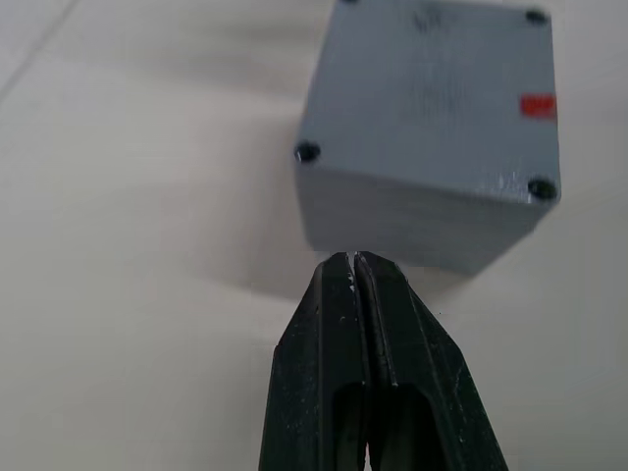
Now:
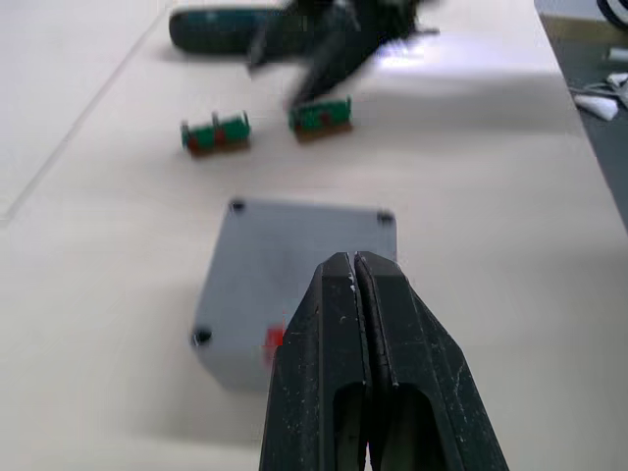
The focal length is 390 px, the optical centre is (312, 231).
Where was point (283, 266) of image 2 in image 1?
[383, 55]
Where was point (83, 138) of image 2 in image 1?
out of view
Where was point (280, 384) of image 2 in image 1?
on the gripper
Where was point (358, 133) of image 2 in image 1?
out of view
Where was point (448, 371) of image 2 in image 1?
on the gripper
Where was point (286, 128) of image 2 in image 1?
out of view
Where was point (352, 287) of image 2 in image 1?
on the gripper
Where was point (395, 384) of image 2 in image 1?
on the gripper
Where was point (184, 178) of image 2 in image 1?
out of view
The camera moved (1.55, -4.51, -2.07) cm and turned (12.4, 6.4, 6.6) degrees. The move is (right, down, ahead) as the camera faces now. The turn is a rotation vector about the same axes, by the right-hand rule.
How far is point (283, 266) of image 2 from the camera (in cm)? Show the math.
Same point in image 1: (383, 55)
Lens distortion: small
Without the rotation = (383, 55) rotated by (-12.4, -6.4, -6.6) degrees = (321, 146)
Disparity in y = 146 - 266 = -120 px
Pixels from centre = 146 - 231 = -85 px
Depth = (focal length × move down - pixels from centre × move ahead) / disparity = (390 × (-4.51) - (-85) × (-2.07)) / (-120) = (-1758.9 - 175.95) / (-120) = -1934.85 / (-120) = 16.1 cm
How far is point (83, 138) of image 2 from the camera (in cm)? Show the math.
Same point in image 1: out of view, so can't triangulate
Depth by eye ≈ 29.2 cm
